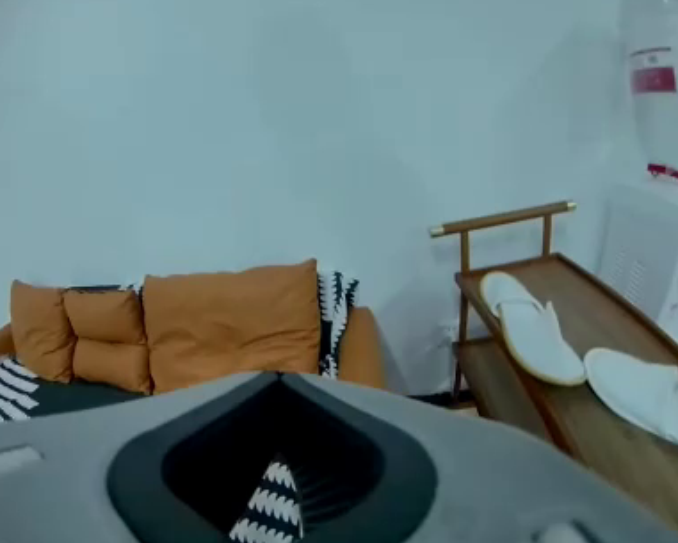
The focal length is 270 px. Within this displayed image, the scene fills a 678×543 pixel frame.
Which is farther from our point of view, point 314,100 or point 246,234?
point 246,234

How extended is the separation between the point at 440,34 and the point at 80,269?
136.1 cm

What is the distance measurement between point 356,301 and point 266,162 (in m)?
0.461

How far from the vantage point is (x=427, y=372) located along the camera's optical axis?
92.7 centimetres

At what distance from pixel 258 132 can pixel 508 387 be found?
0.850 m

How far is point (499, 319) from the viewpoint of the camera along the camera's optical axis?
18.57 inches

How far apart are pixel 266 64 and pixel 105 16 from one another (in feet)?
1.819

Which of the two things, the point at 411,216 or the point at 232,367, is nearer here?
the point at 232,367

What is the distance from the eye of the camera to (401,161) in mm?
625

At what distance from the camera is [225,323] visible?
0.599 meters

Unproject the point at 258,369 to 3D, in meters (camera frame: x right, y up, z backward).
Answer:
(-0.179, -0.231, -0.594)

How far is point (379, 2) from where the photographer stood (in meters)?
0.453

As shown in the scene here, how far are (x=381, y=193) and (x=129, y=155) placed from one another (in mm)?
717

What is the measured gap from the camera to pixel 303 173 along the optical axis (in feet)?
2.066

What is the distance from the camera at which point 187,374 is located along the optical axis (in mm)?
618

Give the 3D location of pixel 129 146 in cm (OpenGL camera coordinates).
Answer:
(-58.4, 34.8, -56.3)

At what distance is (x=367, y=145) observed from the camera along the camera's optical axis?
60.6 centimetres

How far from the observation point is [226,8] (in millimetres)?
432

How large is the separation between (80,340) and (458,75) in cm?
139.3

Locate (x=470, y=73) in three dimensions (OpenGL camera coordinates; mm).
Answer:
(337, 455, -533)

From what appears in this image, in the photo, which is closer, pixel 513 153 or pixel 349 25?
pixel 349 25
